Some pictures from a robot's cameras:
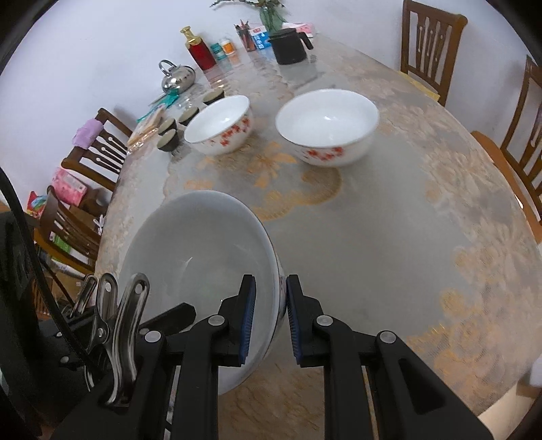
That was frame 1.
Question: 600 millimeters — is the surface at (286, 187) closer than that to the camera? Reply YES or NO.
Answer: YES

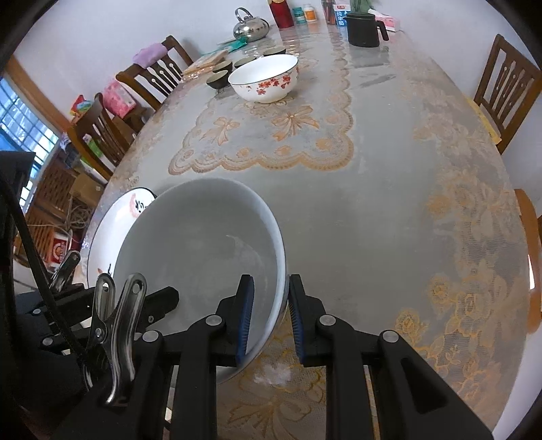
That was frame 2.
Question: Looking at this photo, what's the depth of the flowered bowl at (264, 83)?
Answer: around 256 millimeters

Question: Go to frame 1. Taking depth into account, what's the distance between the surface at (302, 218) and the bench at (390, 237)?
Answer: around 103 millimeters

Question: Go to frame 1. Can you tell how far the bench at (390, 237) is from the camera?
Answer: around 197 millimeters

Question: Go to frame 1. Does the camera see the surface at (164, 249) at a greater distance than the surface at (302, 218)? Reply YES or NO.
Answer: NO

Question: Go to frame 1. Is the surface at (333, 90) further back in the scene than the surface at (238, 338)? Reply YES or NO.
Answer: YES

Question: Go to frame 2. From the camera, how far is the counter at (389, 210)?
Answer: around 190 millimeters

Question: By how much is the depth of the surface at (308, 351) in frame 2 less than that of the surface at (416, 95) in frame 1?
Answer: 204 millimeters

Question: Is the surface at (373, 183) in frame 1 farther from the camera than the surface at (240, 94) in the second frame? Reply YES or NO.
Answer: NO

